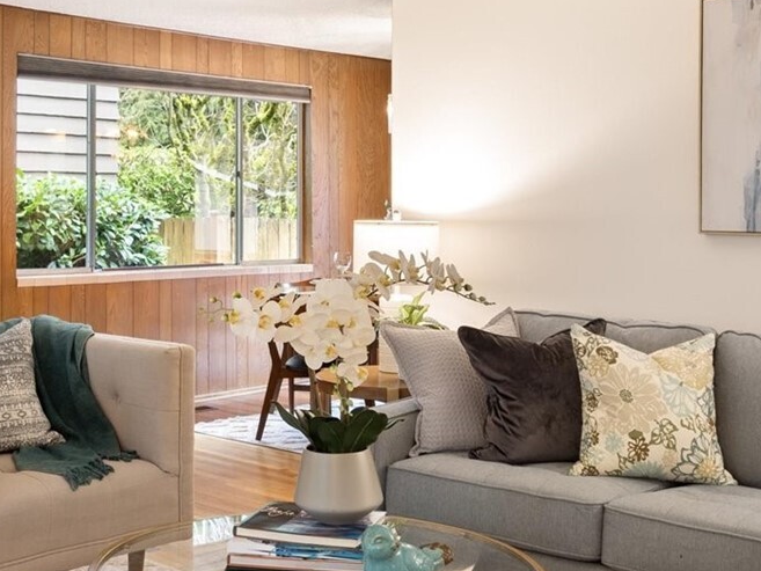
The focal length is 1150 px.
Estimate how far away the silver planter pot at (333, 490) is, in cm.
260.9
